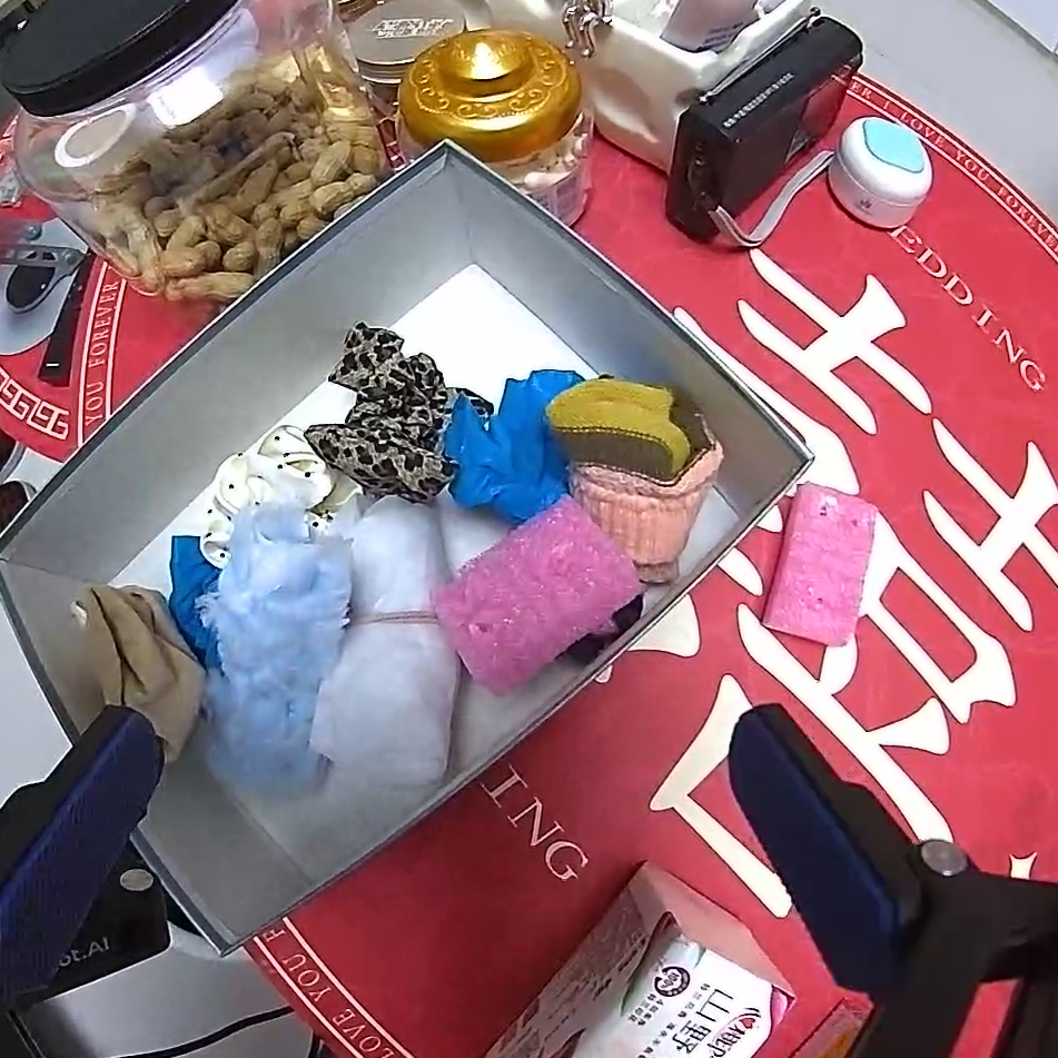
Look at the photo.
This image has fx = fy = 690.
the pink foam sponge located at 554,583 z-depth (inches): 10
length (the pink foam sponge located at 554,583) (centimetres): 7
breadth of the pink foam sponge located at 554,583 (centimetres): 5
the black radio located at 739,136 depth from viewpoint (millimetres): 262
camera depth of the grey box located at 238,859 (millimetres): 271
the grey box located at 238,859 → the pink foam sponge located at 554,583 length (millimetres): 187
